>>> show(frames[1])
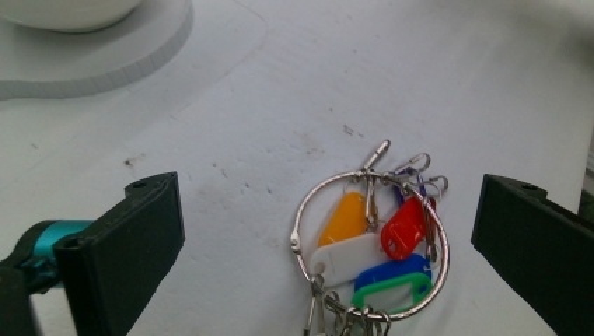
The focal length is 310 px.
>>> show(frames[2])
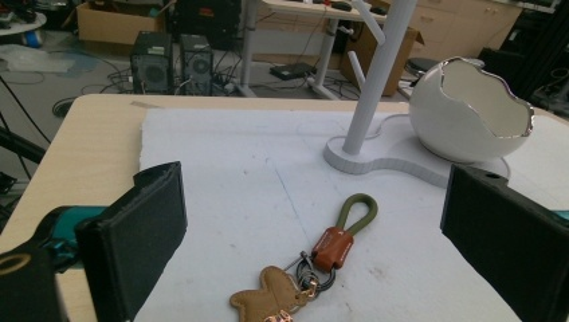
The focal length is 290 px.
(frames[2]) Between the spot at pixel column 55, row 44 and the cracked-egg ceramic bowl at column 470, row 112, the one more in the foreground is the cracked-egg ceramic bowl at column 470, row 112.
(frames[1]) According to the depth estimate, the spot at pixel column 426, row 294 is 0.16 m from the camera.
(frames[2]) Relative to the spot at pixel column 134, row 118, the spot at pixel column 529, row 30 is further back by 2.23 m.
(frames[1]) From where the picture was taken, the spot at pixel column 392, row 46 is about 0.27 m away.
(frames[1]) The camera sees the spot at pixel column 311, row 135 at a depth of 0.21 m.
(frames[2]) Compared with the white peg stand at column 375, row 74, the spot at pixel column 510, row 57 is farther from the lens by 2.03 m.
